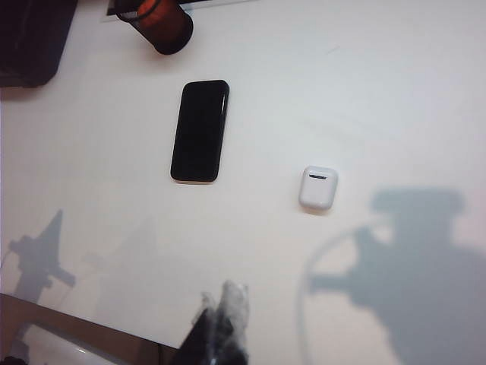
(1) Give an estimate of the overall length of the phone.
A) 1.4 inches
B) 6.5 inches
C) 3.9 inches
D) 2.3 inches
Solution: B
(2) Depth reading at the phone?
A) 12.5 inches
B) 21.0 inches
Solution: B
